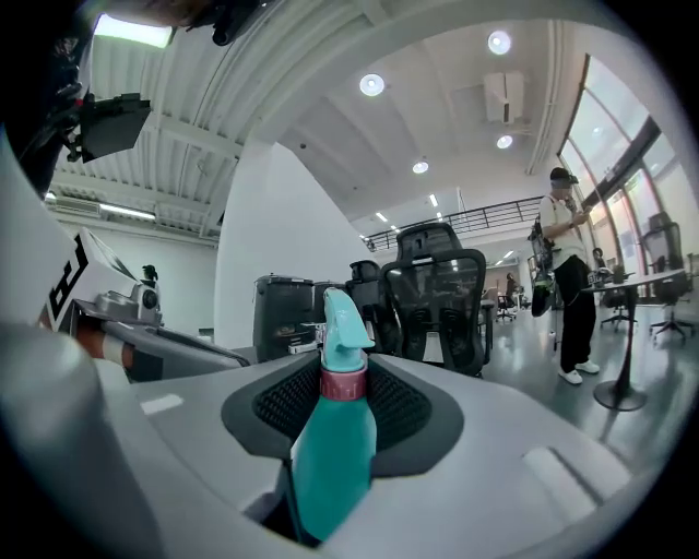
The depth of the surface at (356, 190) exceeds that of the surface at (204, 299) by 3.09 m.
The depth of the surface at (215, 217) exceeds that of the surface at (448, 335) by 1.76 m.
The depth of the surface at (196, 299) exceeds that of the surface at (243, 331) by 1.97 m.
The z-distance from the camera to the surface at (489, 342) is 0.75 m.
The surface at (196, 299) and the surface at (489, 342) sit about 4.87 m from each other.
